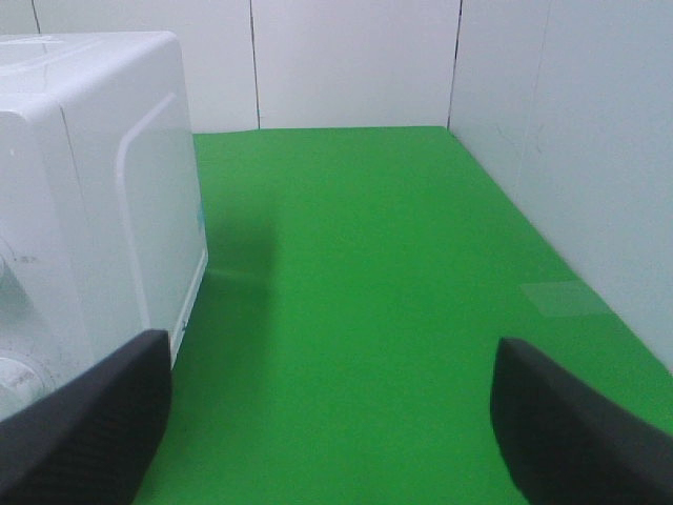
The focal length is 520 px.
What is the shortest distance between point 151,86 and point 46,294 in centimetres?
18.7

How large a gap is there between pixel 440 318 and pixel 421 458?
16.7cm

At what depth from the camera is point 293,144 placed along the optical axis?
0.981 m

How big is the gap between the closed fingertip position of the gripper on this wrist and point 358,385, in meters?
0.324

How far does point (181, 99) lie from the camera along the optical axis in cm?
46.6

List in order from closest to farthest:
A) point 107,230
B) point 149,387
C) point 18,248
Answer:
point 149,387, point 18,248, point 107,230

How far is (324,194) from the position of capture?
2.545 ft

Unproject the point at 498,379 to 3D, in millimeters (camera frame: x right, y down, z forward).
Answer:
(35, 32, 116)

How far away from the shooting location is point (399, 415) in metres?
0.404

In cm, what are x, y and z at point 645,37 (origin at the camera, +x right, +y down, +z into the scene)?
(26.5, -16.9, 45.7)

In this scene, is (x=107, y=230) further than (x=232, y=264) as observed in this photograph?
No

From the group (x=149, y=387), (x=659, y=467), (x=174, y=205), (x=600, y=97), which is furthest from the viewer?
(x=600, y=97)

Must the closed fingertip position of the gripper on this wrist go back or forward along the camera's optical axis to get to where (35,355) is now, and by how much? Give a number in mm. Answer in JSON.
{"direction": "forward", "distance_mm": 148}

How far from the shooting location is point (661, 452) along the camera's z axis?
74mm

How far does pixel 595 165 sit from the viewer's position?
0.538 m

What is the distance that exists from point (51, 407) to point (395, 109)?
95.2cm

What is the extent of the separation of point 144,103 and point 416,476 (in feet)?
1.031

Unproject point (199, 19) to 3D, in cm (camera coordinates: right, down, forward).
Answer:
(-22.5, -34.9, 86.5)

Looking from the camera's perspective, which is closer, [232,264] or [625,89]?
[625,89]

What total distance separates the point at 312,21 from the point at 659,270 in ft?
2.175

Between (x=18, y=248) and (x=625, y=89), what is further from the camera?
(x=625, y=89)

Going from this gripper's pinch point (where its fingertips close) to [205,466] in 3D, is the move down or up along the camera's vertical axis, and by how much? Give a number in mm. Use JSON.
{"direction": "down", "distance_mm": 127}

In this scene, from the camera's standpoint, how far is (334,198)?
2.508 ft

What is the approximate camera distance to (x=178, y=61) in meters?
0.459

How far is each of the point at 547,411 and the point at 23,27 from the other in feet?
3.218

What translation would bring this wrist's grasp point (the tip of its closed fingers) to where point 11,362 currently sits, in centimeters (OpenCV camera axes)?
(-16.3, 3.3, 14.6)

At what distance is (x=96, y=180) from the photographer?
0.912 ft
